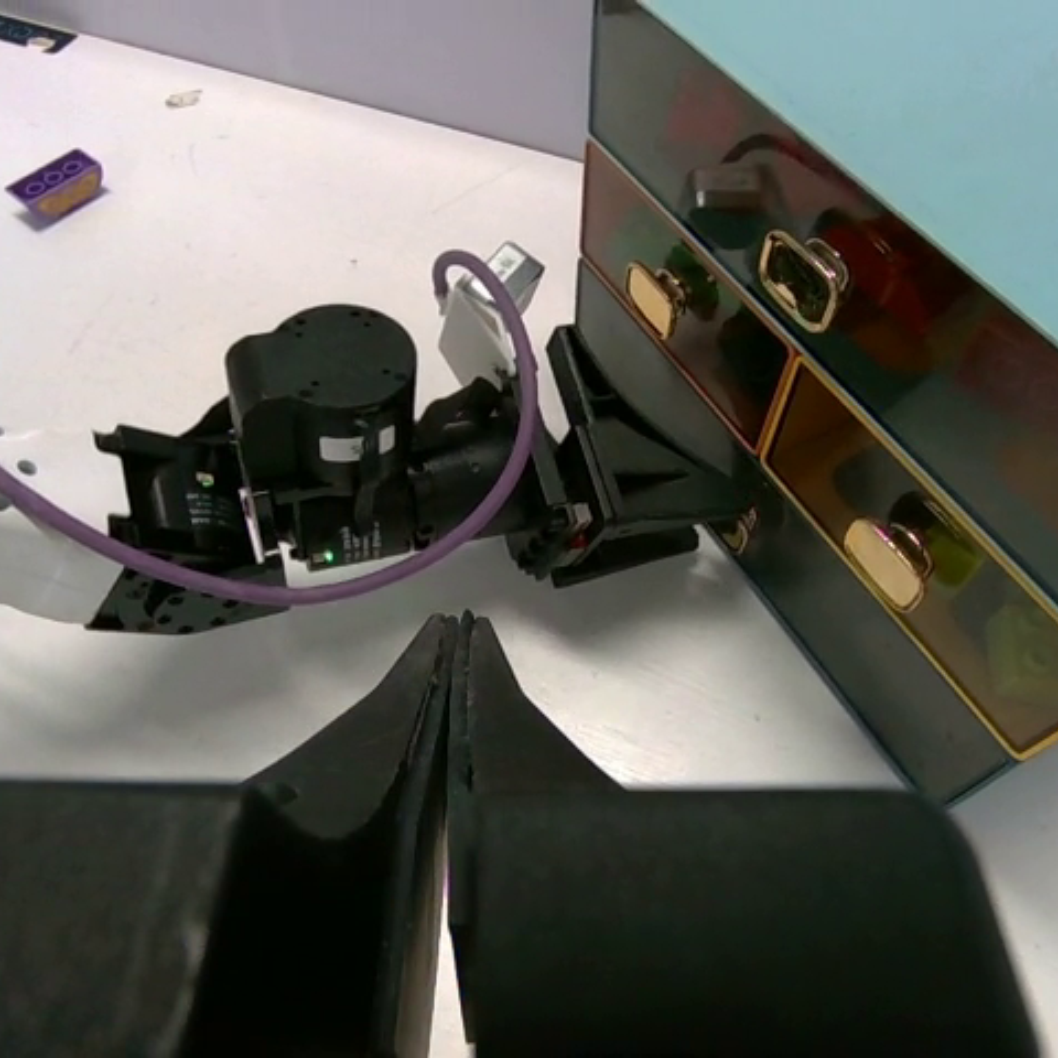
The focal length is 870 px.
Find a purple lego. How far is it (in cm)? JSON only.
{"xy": [62, 186], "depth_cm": 62.8}
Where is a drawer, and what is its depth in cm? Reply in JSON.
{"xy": [719, 340], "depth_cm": 38.8}
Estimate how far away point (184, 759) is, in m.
0.421
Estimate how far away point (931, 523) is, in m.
0.312
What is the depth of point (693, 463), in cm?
40.3
